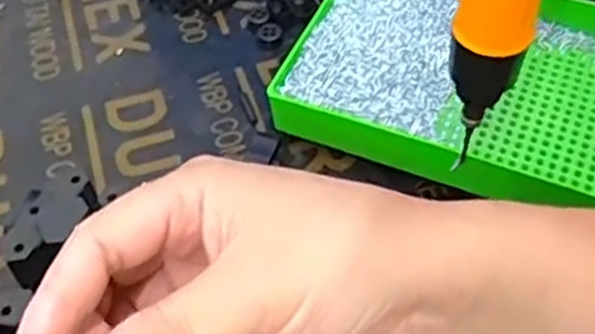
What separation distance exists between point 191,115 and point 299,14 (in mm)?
108

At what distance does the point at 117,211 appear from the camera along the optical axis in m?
0.258

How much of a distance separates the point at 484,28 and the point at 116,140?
0.252m

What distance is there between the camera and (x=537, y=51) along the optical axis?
1.621ft

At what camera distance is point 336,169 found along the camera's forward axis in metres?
0.468

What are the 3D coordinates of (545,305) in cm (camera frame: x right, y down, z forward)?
(8.4, 4.7, 27.3)

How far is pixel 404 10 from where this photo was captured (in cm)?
48.8

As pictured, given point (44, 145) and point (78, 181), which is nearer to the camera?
point (78, 181)

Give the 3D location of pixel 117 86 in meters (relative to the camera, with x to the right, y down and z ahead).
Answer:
(-0.115, -0.052, 0.509)

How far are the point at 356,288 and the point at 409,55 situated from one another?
254 millimetres

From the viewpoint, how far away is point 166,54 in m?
0.524

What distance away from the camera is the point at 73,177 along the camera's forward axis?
0.417 m

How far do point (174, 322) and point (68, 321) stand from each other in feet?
0.117

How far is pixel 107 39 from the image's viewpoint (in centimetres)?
53.5

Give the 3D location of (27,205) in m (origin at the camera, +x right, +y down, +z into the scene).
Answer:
(-0.138, 0.019, 0.414)

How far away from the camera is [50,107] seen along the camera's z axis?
500 mm

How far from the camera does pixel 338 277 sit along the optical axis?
0.797 ft

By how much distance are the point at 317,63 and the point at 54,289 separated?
25.6cm

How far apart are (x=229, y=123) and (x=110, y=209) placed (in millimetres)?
233
